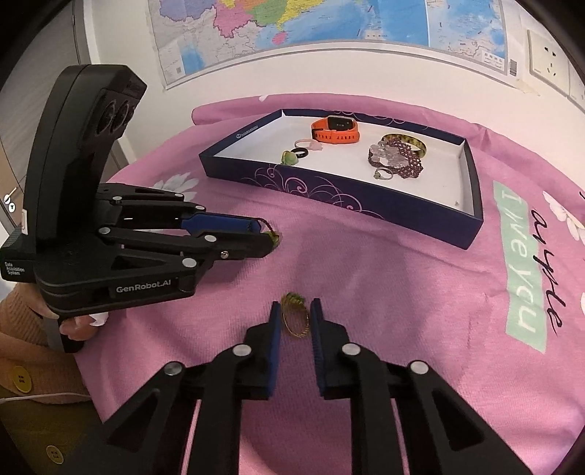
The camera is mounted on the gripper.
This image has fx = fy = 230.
camera range to the green bead near [295, 318] = 12.6 centimeters.
distance from camera to the spot at [345, 388] = 6.5 centimeters.
the spot at [334, 137] depth value = 25.6 centimeters.
